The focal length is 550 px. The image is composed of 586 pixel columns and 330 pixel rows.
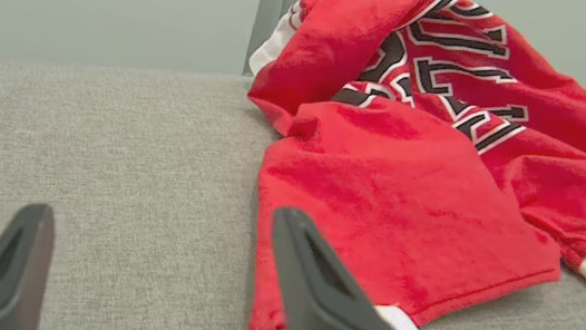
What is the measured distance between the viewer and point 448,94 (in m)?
0.360

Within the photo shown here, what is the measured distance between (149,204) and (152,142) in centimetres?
5.8

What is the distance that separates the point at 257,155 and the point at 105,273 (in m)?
0.128

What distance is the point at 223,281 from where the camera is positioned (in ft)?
0.728

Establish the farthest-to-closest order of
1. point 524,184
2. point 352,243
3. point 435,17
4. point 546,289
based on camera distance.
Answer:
point 435,17, point 524,184, point 546,289, point 352,243

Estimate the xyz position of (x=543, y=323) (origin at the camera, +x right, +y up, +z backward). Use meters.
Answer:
(0.103, -0.068, -0.261)

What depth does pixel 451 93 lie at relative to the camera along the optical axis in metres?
0.361

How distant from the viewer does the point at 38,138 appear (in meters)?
0.269

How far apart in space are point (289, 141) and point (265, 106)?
5.4cm

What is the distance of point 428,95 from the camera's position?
35.1cm

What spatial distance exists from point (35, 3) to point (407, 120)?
493 millimetres

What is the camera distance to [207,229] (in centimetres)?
24.6

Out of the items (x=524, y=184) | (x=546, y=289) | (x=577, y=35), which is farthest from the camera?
(x=577, y=35)

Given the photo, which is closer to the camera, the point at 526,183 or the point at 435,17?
the point at 526,183

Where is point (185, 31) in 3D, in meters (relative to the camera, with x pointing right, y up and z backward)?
(-0.134, 0.169, -0.685)

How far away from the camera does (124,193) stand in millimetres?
250

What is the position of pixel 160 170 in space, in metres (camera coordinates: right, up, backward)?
(-0.067, -0.002, -0.274)

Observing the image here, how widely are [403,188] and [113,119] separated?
0.529 ft

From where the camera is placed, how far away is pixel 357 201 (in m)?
0.257

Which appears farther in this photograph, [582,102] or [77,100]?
[582,102]

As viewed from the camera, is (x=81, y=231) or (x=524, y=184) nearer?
(x=81, y=231)

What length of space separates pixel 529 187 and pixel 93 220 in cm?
22.0

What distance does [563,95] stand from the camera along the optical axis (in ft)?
1.181
